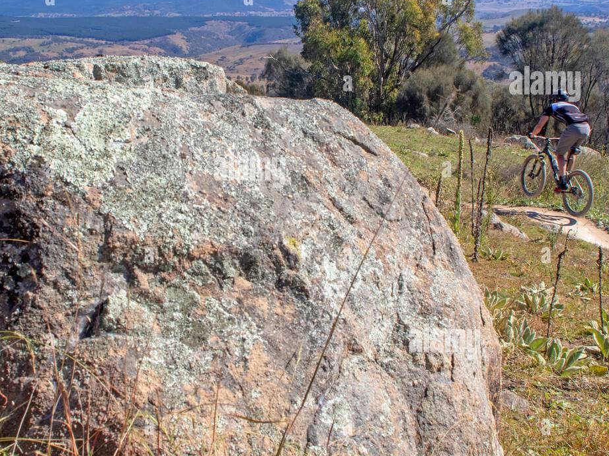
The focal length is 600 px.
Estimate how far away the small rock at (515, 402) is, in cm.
371.1
